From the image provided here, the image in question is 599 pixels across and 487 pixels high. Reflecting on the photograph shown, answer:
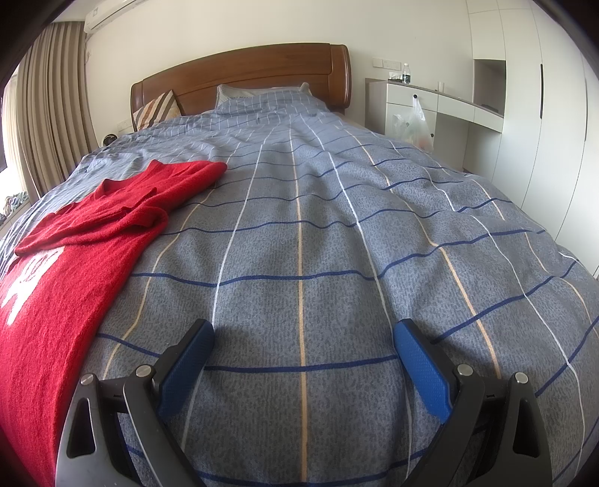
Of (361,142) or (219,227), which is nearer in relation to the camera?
(219,227)

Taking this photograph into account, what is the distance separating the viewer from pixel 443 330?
8.7cm

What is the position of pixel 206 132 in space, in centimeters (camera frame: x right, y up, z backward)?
(-39.3, 50.7, -78.1)

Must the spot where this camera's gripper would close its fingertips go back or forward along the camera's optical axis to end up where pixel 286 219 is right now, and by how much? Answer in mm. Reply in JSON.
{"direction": "forward", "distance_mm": 42}

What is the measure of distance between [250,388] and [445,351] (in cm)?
8.4

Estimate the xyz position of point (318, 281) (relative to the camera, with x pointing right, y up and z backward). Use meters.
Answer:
(0.008, -0.013, -0.121)

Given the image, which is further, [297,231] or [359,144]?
[359,144]

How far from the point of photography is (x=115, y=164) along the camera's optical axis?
1.858 ft

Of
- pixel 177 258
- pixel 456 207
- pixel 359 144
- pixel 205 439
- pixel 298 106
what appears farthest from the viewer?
pixel 298 106

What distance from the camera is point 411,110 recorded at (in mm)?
1172

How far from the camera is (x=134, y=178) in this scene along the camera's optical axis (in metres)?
0.303

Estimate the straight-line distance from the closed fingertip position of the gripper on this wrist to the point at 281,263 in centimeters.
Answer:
3.6

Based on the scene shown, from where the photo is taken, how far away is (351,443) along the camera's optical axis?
0.061 metres

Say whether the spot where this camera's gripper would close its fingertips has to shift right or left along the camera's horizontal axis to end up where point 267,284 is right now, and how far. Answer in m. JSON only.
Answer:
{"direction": "left", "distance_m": 0.020}

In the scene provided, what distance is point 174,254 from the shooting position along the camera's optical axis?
0.141m

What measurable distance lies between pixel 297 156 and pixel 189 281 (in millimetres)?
238

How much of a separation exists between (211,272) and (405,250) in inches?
4.60

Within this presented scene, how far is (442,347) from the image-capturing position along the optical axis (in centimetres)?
8.3

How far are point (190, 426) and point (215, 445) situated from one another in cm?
1.3

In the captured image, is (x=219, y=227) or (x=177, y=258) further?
(x=219, y=227)

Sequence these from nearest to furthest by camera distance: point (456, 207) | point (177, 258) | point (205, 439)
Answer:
point (205, 439) → point (177, 258) → point (456, 207)

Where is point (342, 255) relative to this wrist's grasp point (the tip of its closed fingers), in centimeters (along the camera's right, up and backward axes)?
(2.2, 3.7, -0.7)

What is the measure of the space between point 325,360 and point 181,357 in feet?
0.186

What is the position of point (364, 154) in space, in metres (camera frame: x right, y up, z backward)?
(0.075, 0.125, -0.253)

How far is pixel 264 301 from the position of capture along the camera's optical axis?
0.369ft

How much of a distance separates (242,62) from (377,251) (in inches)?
71.22

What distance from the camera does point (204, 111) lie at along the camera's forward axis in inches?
52.93
